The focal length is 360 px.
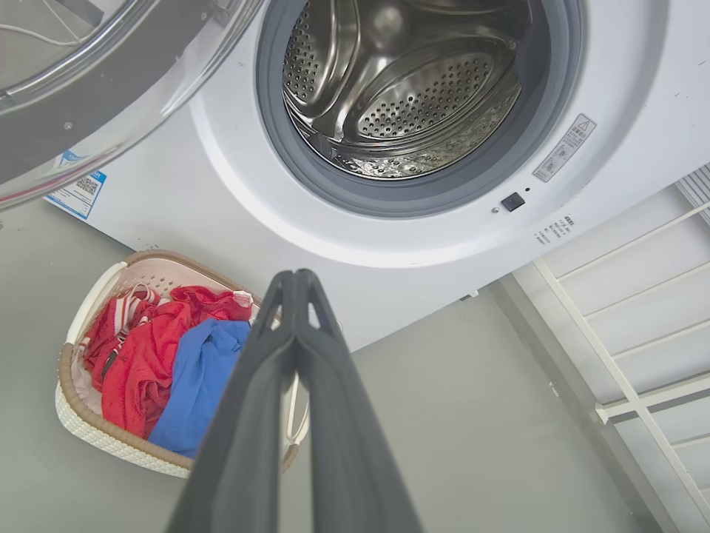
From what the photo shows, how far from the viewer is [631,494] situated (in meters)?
1.598

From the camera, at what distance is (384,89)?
76.5 centimetres

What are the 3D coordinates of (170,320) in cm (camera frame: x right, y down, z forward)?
(-24.5, 7.3, 46.0)

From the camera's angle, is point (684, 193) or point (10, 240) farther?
point (684, 193)

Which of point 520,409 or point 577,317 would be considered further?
point 577,317

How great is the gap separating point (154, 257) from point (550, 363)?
1.775 metres

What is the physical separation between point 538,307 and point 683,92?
1.685 metres

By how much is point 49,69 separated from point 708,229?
201.4cm

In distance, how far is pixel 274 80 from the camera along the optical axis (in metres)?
0.394

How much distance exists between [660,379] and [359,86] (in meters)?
1.725

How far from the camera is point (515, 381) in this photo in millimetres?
1413

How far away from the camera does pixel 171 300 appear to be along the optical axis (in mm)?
513

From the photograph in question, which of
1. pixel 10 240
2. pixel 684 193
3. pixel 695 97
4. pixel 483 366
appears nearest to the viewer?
pixel 695 97

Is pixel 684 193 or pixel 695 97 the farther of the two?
pixel 684 193

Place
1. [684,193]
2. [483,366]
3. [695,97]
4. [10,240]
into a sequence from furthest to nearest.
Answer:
[684,193] → [483,366] → [10,240] → [695,97]

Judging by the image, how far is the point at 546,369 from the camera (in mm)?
1718

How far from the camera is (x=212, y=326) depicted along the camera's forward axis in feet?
1.531

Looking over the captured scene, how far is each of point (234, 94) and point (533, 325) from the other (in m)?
1.780

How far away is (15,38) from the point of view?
18.4 centimetres

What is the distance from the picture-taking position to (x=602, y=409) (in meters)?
1.690

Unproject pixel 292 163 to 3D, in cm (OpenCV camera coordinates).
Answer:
(-8.2, -13.3, 46.3)

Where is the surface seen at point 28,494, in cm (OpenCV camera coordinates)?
(-36.2, 25.7, 35.5)

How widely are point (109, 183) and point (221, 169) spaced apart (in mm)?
169
